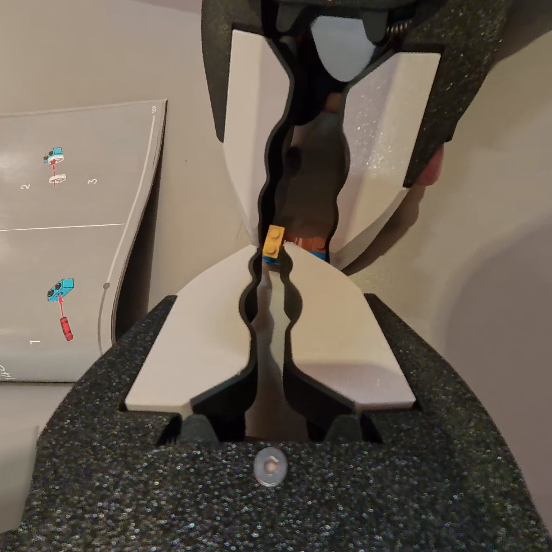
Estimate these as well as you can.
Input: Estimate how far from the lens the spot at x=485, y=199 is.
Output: 16 centimeters.
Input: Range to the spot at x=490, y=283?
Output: 15 centimeters.
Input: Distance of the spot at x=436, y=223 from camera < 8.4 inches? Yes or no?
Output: Yes.
